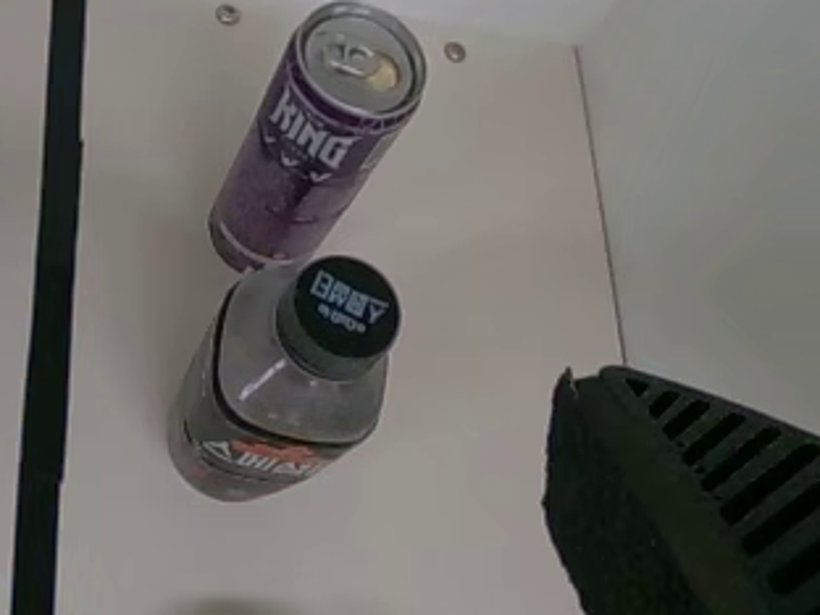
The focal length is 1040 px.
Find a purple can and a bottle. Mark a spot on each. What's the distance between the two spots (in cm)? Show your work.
Purple can: at (348, 85), depth ≈ 40.0 cm
Bottle: at (282, 390), depth ≈ 36.6 cm
Gap in the image plane ≈ 11.9 cm
Depth gap = 40.0 - 36.6 = 3.4 cm
Total distance = sqrt(gap in the image plane^2 + depth gap^2) = sqrt(11.9^2 + 3.4^2) = 12.4 cm
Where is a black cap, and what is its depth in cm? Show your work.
Location: (340, 316)
Opposite edges: (296, 359), (379, 275)
Size in the image = sqrt((379 - 296)^2 + (359 - 275)^2) = 118 px
Physical size ≈ 4.1 cm
Depth = focal length * physical size / size in the image = 1040 * 4.1 / 118 = 36.1 cm
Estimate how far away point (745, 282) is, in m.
0.495
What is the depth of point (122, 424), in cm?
48.2
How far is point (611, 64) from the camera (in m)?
0.613
